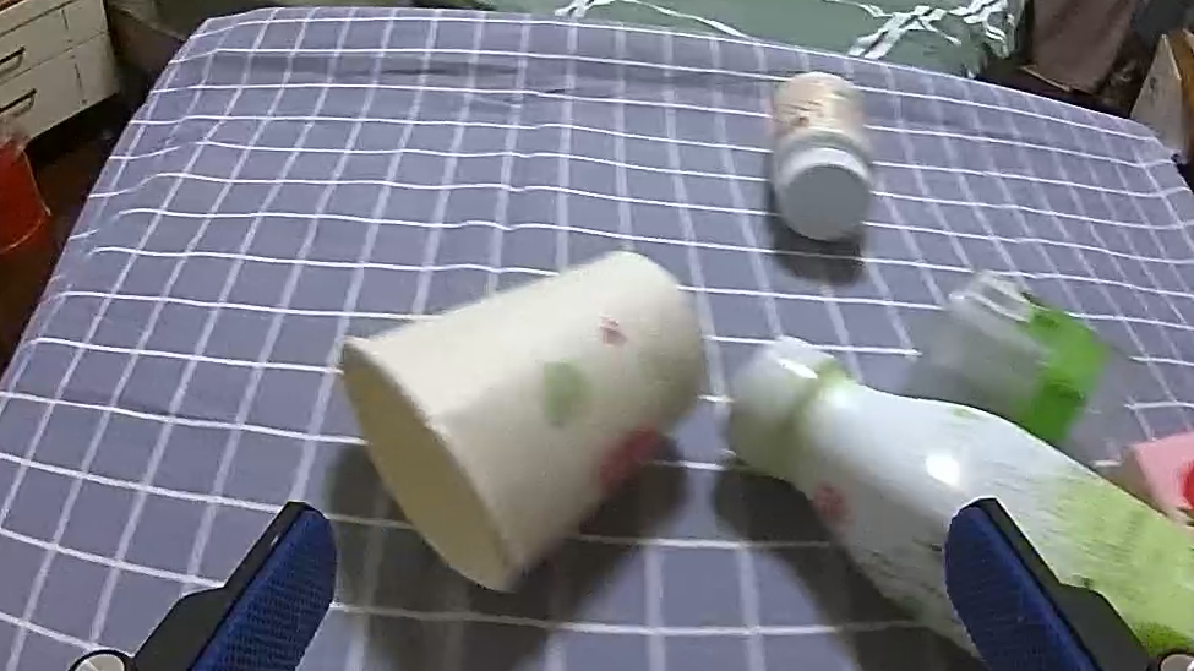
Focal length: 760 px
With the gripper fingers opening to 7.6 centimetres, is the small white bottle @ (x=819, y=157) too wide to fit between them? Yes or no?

No.

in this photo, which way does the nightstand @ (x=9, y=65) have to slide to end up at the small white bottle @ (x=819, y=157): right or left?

Right.

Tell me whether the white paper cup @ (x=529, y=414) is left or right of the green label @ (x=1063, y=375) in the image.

Left.

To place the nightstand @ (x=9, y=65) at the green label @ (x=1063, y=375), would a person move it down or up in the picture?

Down.

